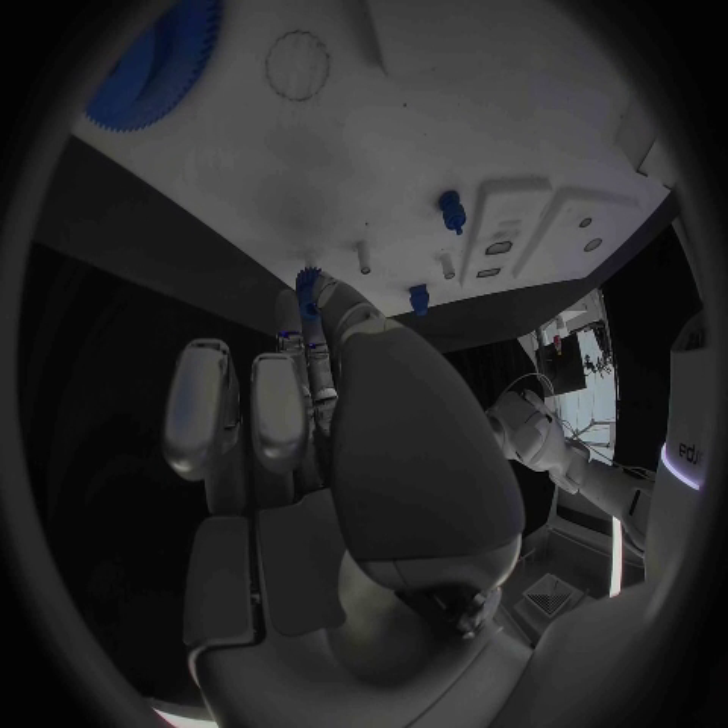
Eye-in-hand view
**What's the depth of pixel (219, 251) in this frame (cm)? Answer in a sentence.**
The estimated depth of pixel (219, 251) from the camera is 11.6 cm.

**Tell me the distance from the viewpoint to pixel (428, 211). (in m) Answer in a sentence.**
The camera is separated from pixel (428, 211) by 0.114 m.

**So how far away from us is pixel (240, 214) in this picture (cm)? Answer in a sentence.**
Pixel (240, 214) sits 9.4 cm from the camera.

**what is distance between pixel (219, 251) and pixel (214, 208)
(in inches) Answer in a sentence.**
The actual distance between pixel (219, 251) and pixel (214, 208) is close to 1.5 in.

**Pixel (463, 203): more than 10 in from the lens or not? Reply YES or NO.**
NO

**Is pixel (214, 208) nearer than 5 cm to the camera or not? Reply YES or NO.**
NO

